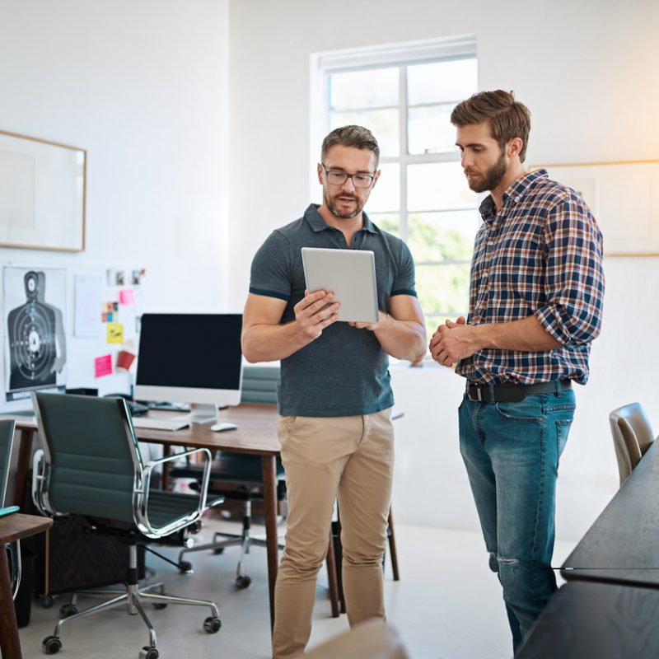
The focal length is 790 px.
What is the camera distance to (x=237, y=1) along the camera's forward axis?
4891 millimetres

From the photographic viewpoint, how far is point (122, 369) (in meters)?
3.98

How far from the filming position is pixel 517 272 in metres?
1.88

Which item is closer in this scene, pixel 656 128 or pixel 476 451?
pixel 476 451

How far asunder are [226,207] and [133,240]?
0.99 meters

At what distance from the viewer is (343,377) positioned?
7.20 feet

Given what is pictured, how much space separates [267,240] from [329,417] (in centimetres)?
53

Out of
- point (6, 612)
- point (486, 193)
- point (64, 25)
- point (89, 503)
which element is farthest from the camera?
point (486, 193)

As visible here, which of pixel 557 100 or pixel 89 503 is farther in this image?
pixel 557 100

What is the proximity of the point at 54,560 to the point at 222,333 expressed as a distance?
113 cm

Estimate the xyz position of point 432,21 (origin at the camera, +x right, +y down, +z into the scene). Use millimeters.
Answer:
(574, -1726, 4438)

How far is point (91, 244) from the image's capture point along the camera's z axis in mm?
3770

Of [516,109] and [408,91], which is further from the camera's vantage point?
[408,91]

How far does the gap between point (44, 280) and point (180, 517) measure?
1.30 meters

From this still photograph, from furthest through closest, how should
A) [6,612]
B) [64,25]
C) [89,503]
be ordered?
[64,25], [89,503], [6,612]

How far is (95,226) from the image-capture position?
3791mm

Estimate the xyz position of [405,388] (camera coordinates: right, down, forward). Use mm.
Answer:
(435, 337, 4531)

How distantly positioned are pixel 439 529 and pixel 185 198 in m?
2.34

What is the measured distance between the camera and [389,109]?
15.6 feet

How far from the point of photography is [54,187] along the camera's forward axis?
353cm

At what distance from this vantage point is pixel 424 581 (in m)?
3.53

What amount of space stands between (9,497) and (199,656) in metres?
1.11

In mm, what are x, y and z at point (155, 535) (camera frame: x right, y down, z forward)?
(-610, 723, 2777)
